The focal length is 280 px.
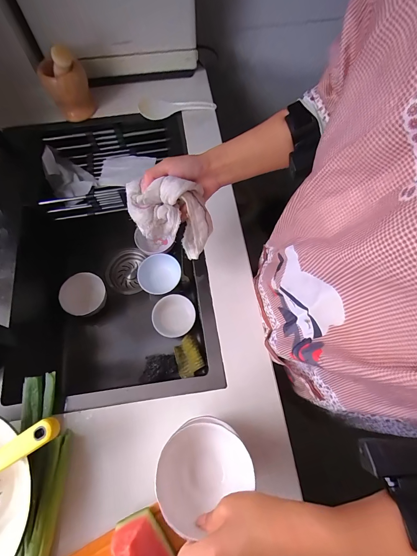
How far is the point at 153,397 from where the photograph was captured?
463 mm

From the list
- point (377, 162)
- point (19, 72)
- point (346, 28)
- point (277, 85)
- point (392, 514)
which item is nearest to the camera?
point (377, 162)

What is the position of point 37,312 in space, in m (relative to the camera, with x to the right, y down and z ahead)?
(-0.431, 0.087, 0.682)

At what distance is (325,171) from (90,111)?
74.4 cm

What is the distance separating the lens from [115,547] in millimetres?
340

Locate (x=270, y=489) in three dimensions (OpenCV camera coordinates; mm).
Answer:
(84, 289, 376)

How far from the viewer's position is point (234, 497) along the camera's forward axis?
28.3cm

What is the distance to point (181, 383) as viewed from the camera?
1.542ft

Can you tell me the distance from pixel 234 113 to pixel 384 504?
122.8cm

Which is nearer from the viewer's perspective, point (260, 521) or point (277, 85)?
point (260, 521)

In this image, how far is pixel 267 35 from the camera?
0.926m

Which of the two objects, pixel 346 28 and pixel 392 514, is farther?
pixel 346 28

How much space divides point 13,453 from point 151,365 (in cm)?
30.8

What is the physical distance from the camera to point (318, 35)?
1.046 metres

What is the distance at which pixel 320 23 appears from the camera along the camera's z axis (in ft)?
3.325

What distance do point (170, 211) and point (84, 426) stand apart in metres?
0.377

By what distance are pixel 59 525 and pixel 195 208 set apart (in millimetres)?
506

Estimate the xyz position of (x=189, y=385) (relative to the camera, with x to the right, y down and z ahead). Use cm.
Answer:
(-3.2, 18.5, 47.0)

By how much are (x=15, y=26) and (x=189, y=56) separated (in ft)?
1.369

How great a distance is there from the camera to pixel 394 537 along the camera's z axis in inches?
9.13

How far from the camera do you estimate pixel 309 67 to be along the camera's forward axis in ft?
3.693

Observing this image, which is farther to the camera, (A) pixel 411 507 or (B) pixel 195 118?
(B) pixel 195 118

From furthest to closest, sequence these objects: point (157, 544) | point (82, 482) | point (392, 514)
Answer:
point (82, 482)
point (157, 544)
point (392, 514)
